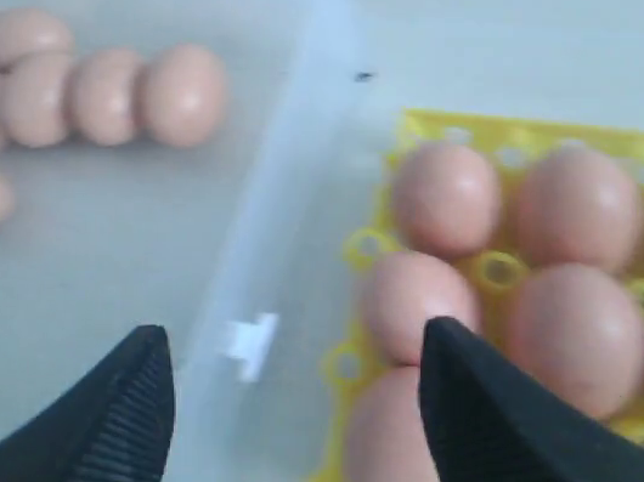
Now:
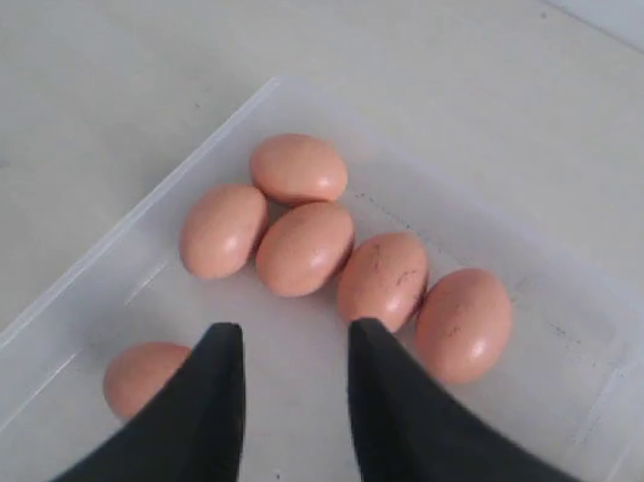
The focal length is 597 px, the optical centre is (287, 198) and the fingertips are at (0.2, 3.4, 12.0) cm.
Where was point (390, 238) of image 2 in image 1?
[104, 52]
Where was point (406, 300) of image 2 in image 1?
[124, 94]
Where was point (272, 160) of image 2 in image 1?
out of view
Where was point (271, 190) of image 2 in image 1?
[3, 65]
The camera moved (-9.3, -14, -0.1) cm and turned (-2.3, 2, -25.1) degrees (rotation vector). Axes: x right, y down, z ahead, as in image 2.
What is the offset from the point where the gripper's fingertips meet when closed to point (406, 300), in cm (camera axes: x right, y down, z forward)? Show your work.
In image 1: (124, 94)
Lens distortion: small
Corrected for the turn = (124, 94) rotated by (2.3, -2, 25.1) degrees = (166, 4)
Parallax in y = 4 - 300 = -296 px
Pixels from centre = 4 - 198 = -194 px
Depth = (focal length * move down - pixels from centre * move ahead) / parallax = (597 * (-14) - (-194) * (-0.1)) / (-296) = (-8358 - 19.4) / (-296) = -8377.4 / (-296) = 28.3 cm
Right of the camera = (x - centre x) * depth / focal length = (406 - 287) * 28.3 / 597 = 5.6 cm
Down from the camera = (y - centre y) * depth / focal length = (300 - 198) * 28.3 / 597 = 4.8 cm
From the fingertips = (right, down, depth) - fingertips = (5.6, 4.8, 28.3) - (0.2, 3.4, 12.0) = (5.4, 1.4, 16.3) cm
Is that point where the fingertips would close? no
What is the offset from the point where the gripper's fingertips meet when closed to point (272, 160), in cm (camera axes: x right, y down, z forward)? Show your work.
In image 1: out of view, so can't triangulate
Estimated depth ≈ 33.2 cm
Right of the camera = (x - centre x) * depth / focal length = (272 - 287) * 33.2 / 597 = -0.8 cm
Down from the camera = (y - centre y) * depth / focal length = (160 - 198) * 33.2 / 597 = -2.1 cm
From the fingertips = (right, down, depth) - fingertips = (-0.8, -2.1, 33.2) - (0.2, 3.4, 12.0) = (-1.0, -5.5, 21.2) cm
Is that point where the fingertips would close? no
